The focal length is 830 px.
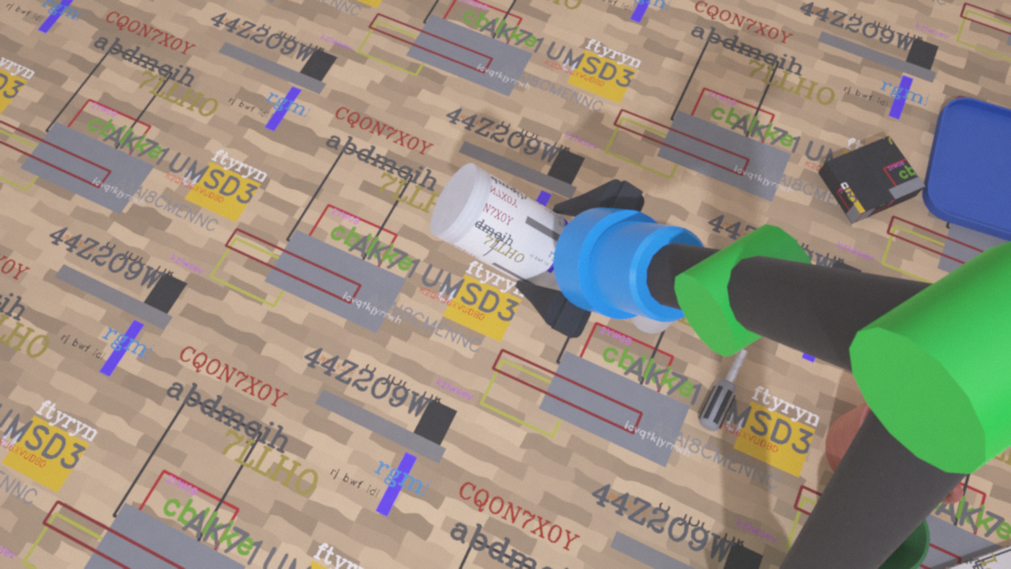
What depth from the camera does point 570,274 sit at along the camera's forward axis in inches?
23.24

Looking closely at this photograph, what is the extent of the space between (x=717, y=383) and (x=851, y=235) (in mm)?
249

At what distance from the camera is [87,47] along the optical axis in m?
1.048

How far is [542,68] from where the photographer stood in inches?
40.71

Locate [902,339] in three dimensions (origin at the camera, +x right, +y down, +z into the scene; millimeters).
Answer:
(124, 17, 259)

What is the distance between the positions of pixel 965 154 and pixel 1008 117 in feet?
0.265

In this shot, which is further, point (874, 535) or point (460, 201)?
point (460, 201)

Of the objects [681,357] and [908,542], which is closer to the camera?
[908,542]

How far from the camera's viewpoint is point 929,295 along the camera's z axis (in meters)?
0.271

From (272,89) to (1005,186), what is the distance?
0.879 meters

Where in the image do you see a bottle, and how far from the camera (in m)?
[498, 226], 0.672 m

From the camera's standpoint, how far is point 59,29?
1.058 meters

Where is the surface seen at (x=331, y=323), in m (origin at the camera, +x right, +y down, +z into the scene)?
(-0.190, 0.042, 0.911)

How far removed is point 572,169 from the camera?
0.981 m

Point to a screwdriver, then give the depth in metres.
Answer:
(721, 396), 0.857 metres

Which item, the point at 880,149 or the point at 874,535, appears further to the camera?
the point at 880,149

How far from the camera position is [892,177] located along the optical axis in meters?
0.945

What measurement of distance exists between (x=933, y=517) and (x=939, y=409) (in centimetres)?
67.2

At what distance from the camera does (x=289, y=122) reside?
1007mm
